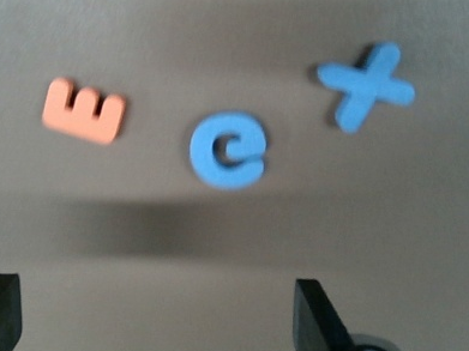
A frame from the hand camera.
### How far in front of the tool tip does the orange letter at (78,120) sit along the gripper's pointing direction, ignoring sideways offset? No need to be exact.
Approximately 4 cm.

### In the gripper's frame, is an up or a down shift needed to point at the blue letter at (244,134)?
To aim directly at the blue letter at (244,134), the end effector must shift, in its own frame, up.

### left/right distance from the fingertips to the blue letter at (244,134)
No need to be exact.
Just about 3 cm to the right.

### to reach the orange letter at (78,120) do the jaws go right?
No

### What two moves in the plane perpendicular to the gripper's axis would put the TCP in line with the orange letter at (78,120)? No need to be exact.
The gripper should go 4 cm to the left and 6 cm up.

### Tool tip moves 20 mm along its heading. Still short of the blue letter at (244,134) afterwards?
Yes

